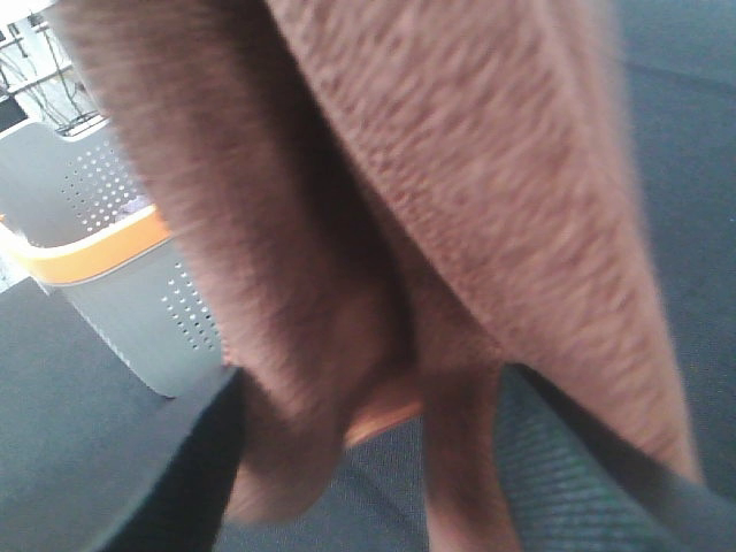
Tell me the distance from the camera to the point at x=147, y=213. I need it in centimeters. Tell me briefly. Close to 39.2 centimeters.
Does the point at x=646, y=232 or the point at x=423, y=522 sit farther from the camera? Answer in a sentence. The point at x=646, y=232 is more distant.
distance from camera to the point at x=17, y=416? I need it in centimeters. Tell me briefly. Close to 55.1 centimeters.
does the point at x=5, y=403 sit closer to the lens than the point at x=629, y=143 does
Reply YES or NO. YES.
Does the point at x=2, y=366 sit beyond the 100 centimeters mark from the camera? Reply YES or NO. NO.
